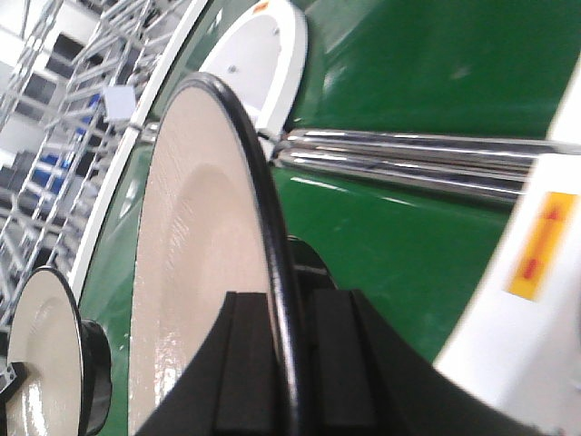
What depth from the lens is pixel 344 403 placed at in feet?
0.245

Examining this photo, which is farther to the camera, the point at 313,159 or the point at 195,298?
the point at 313,159

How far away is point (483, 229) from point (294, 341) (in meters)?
0.355

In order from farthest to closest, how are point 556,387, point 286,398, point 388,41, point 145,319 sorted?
point 388,41
point 556,387
point 145,319
point 286,398

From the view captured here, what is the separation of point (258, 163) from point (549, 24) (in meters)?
0.440

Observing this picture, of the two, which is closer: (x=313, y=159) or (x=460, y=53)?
(x=460, y=53)

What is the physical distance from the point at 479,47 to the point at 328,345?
0.482m

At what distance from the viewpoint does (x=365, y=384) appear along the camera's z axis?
0.259 ft

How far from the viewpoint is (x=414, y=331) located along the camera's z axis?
1.358ft

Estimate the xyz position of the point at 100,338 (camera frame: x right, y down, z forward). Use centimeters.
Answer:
(-16.9, 12.1, 40.2)

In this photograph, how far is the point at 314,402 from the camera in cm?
7.7

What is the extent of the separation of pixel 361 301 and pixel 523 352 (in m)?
0.226

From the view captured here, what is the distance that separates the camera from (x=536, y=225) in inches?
11.94

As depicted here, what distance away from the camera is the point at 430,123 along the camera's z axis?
0.499 m

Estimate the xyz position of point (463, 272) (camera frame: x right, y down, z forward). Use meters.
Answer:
(0.153, 0.061, 0.398)

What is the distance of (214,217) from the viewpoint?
19.0 centimetres

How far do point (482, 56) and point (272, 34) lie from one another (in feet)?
2.091

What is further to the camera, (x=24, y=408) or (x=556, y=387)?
(x=24, y=408)

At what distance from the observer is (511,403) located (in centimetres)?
26.5

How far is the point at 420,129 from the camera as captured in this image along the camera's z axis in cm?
50.8

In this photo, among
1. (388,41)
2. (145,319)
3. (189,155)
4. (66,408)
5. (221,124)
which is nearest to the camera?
(221,124)

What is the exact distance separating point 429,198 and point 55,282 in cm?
37.0

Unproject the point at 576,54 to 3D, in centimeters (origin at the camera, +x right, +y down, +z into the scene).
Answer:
(25.0, -12.9, 39.2)
